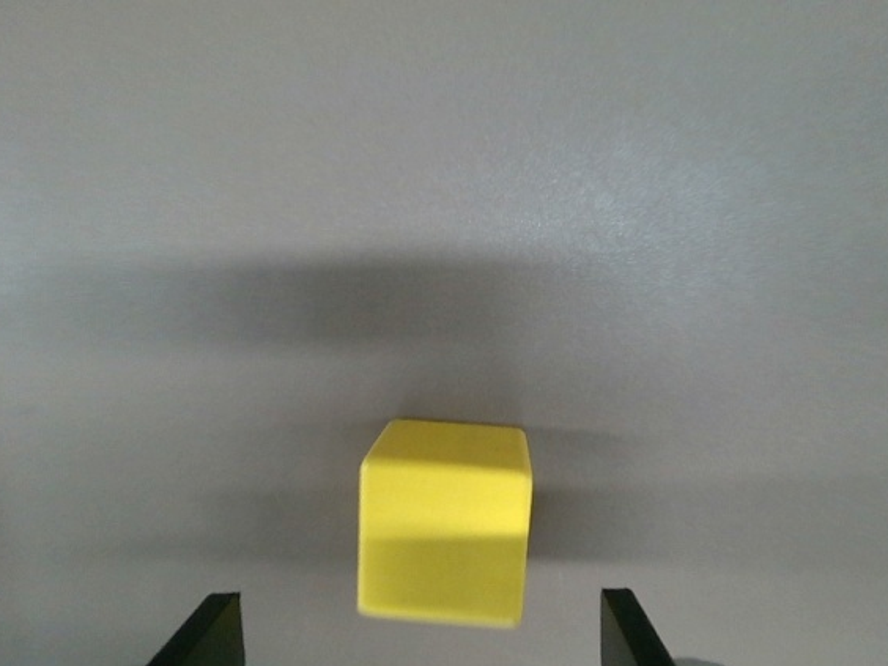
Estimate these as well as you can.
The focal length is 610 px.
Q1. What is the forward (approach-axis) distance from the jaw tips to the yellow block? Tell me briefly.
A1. Approx. 0.016 meters.

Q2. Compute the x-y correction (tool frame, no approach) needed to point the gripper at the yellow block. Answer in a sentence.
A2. Go 0.006 meters right and 0.027 meters up.

